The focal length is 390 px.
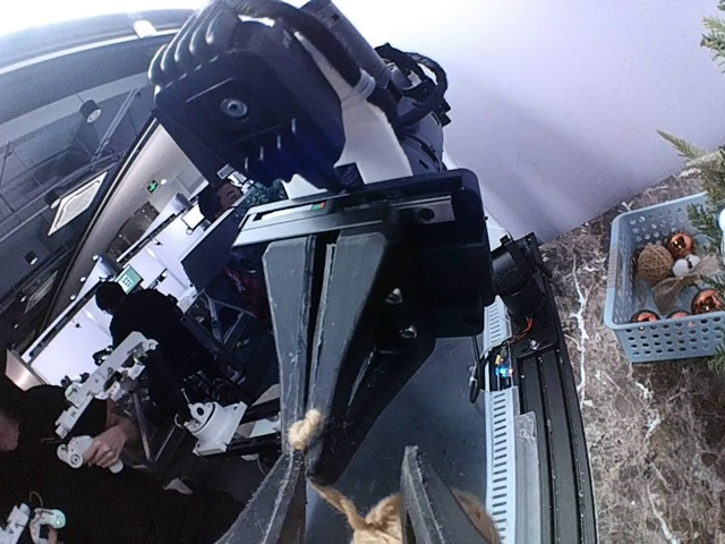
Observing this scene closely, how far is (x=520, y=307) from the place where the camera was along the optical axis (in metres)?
0.555

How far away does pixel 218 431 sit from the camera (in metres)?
0.866

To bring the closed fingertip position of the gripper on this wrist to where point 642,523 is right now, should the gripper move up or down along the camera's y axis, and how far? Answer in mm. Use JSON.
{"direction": "down", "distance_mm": 186}

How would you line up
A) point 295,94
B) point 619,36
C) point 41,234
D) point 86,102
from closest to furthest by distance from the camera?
point 295,94 < point 619,36 < point 86,102 < point 41,234

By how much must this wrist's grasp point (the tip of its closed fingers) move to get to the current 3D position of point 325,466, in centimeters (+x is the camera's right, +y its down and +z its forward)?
(-0.8, 0.4, 0.9)

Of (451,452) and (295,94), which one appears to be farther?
(451,452)

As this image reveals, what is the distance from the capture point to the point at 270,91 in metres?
0.083

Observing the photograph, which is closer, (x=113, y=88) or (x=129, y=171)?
(x=113, y=88)

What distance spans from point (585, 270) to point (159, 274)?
3557 mm

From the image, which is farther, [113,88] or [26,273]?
[26,273]

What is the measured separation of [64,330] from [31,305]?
7.318 feet

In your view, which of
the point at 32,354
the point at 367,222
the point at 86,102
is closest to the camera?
the point at 367,222

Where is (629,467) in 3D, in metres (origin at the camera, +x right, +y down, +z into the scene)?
(0.288, 0.202, 0.296)

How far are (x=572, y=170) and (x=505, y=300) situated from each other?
0.967 ft

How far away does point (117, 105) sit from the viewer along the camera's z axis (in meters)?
3.371

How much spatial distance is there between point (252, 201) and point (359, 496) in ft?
1.908

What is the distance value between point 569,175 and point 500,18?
307 millimetres

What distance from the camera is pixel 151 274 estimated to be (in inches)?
129.87

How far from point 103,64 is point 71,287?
3137mm

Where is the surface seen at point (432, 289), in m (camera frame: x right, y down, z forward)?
(0.031, 0.007, 0.150)

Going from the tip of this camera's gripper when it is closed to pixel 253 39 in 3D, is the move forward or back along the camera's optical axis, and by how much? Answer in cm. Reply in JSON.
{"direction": "back", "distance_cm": 2.1}

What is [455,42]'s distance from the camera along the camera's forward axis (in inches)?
22.15

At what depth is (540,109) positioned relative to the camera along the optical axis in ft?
1.914

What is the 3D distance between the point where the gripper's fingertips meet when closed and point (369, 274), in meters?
0.056

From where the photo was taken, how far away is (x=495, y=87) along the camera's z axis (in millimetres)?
588

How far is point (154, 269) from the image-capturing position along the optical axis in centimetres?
334.3

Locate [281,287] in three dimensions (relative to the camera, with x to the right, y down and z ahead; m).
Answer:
(-0.024, 0.005, 0.130)
